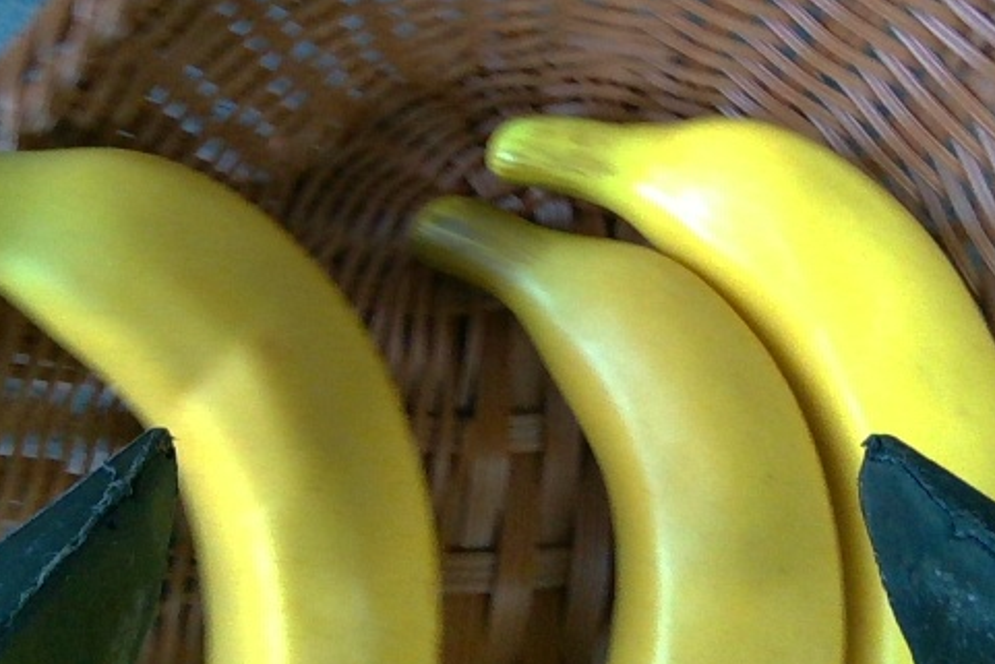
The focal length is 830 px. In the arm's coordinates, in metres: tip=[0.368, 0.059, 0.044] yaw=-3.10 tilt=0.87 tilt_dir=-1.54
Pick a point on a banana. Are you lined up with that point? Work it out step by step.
Banana: at (729, 629)
Going straight down, the gripper lands at: (478, 503)
Error right in the image ~ 0.039 m
Error up in the image ~ -0.022 m
Image right, in the arm's axes = (cos(yaw), sin(yaw)) = (cos(-3.10), sin(-3.10)) = (-0.999, -0.042)
Image up, in the arm's axes = (-sin(yaw), cos(yaw)) = (0.042, -0.999)
Move = error right * image right + error up * image up = 0.039 * (-0.999, -0.042) + (-0.022) * (0.042, -0.999) = (-0.040, 0.020) m
Target = tip + move = (0.368, 0.059) + (-0.040, 0.020) = (0.328, 0.079) m
Distance to move = sqrt((-0.040)**2 + 0.020**2) = 0.045 m
Lined up (within 0.02 m)? 0.045 >= 0.02, so no
